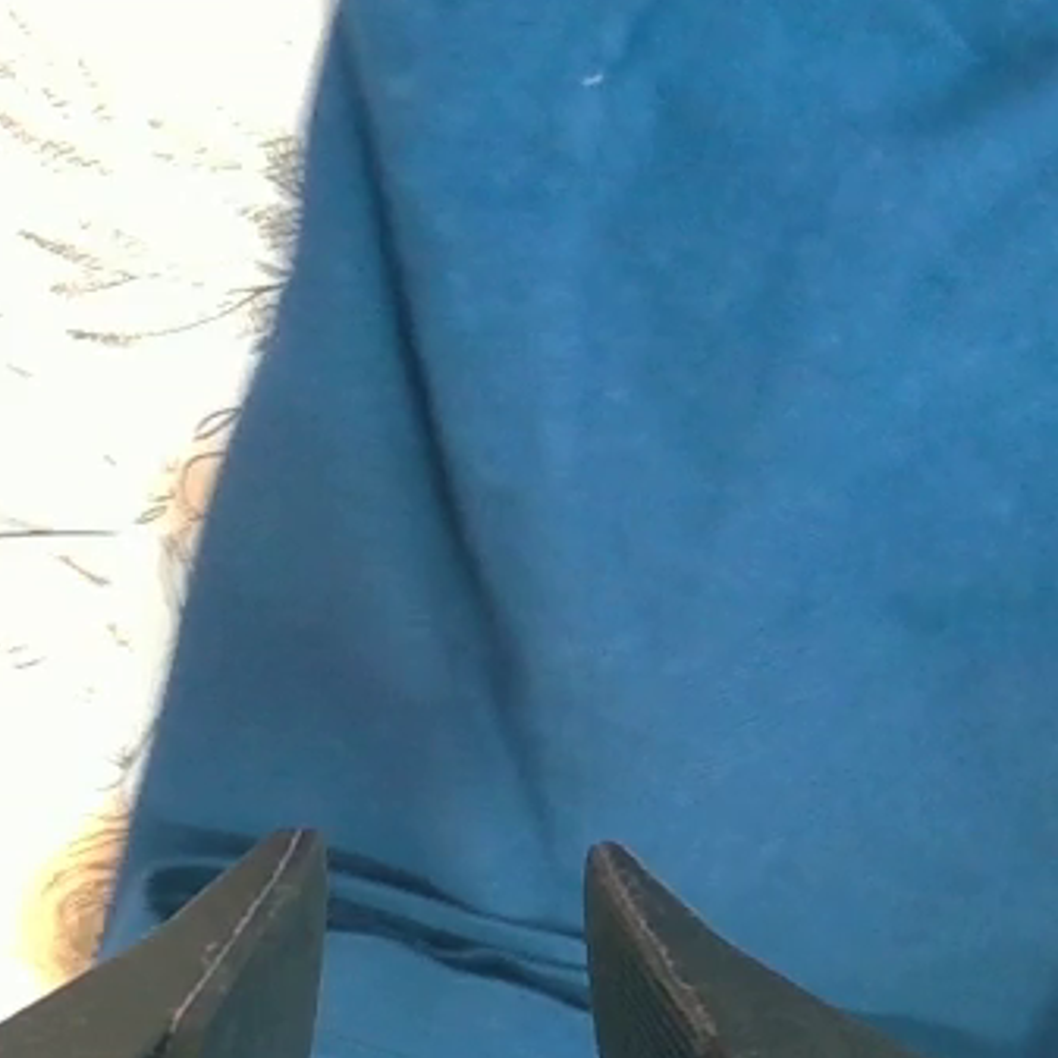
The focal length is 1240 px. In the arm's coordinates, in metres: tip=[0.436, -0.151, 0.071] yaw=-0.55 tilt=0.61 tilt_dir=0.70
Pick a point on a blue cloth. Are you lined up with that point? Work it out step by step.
Blue cloth: pixel (861, 441)
Where the gripper would land if it went straight down: (384, 748)
Gap right in the image ~ 0.074 m
Gap up in the image ~ 0.046 m
Image right, in the arm's axes = (cos(yaw), sin(yaw)) = (cos(-0.55), sin(-0.55)) = (0.853, -0.523)
Image up, in the arm's axes = (-sin(yaw), cos(yaw)) = (0.523, 0.853)
Move = gap right * image right + gap up * image up = 0.074 * (0.853, -0.523) + 0.046 * (0.523, 0.853) = (0.087, 0.001) m
Target = tip + move = (0.436, -0.151) + (0.087, 0.001) = (0.523, -0.150) m
Distance to move = sqrt(0.087**2 + 0.001**2) = 0.087 m
Lined up (within 0.02 m)? 0.087 >= 0.02, so no
